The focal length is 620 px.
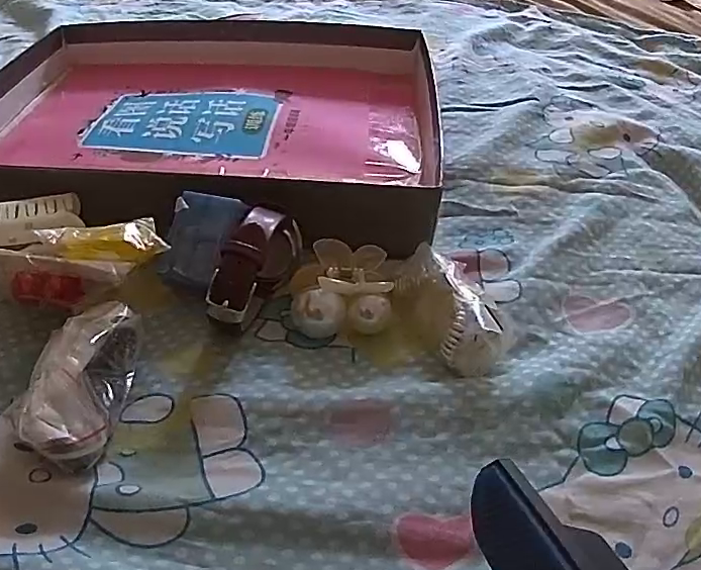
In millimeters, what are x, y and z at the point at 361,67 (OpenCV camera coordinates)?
(13, -169, 467)

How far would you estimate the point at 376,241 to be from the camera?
30.1 centimetres

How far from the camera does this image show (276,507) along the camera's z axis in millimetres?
192

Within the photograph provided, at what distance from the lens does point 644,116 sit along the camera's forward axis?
44.1cm

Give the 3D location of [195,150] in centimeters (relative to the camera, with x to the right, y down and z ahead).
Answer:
(-9.3, -8.3, 36.6)

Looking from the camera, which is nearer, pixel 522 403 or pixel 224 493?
pixel 224 493

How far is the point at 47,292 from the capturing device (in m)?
0.236

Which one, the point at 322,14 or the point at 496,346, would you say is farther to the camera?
the point at 322,14

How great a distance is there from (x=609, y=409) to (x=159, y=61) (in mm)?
419

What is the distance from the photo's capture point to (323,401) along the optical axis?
0.229 m

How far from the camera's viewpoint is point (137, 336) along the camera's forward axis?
0.817 ft

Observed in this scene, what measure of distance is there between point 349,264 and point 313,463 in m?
0.093

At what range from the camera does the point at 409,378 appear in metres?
0.252

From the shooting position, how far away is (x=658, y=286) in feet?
0.990

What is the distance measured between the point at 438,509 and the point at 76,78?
42.8 cm

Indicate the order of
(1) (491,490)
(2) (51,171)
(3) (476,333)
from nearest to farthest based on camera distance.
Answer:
(1) (491,490)
(3) (476,333)
(2) (51,171)

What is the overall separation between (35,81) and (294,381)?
13.68 inches

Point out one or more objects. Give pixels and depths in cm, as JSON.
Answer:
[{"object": "brown strap", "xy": [251, 262], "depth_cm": 23.7}, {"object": "shallow dark box", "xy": [126, 196], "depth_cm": 29.0}, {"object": "Hello Kitty sheet", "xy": [629, 338], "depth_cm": 27.3}]
